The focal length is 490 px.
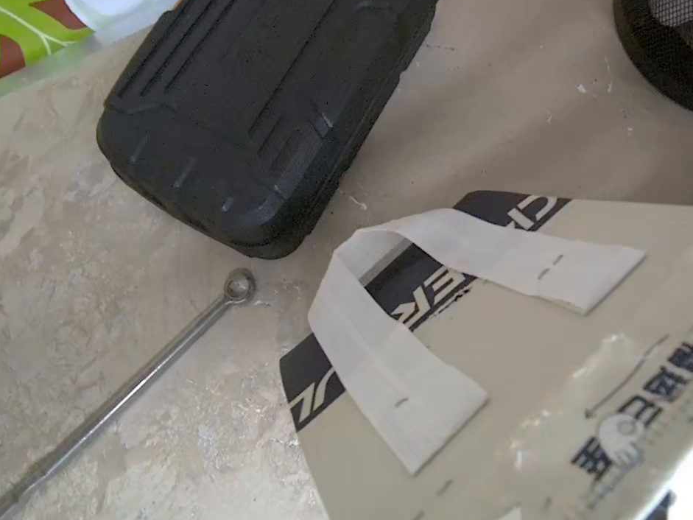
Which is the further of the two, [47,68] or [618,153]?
[47,68]

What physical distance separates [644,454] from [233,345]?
301 mm

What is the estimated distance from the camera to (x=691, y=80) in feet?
1.08

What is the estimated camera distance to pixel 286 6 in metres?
0.34

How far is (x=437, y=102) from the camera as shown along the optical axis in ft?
1.25

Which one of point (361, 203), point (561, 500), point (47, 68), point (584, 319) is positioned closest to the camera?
point (561, 500)

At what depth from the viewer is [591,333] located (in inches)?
4.19

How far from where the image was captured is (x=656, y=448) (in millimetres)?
75

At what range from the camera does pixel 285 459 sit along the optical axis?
0.32 m

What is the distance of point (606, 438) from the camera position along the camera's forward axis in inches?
3.26

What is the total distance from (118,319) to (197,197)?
11.3 centimetres

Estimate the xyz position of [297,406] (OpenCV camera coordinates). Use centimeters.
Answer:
(-1.4, 4.4, 16.3)

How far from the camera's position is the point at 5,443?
358mm

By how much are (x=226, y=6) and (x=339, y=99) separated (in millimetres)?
97

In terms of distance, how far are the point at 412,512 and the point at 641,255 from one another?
0.273 feet

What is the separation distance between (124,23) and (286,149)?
25.8 centimetres

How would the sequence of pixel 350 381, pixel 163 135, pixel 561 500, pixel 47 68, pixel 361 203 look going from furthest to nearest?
pixel 47 68 > pixel 361 203 > pixel 163 135 > pixel 350 381 > pixel 561 500

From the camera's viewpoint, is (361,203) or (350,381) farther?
(361,203)

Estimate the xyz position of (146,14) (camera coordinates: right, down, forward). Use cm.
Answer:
(-16.3, -19.6, 47.8)

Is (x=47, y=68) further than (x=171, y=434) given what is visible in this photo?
Yes

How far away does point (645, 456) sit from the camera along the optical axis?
76 millimetres

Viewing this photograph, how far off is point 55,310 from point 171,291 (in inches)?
3.08

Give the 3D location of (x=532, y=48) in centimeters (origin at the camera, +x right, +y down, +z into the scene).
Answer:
(15.0, -15.8, 38.3)
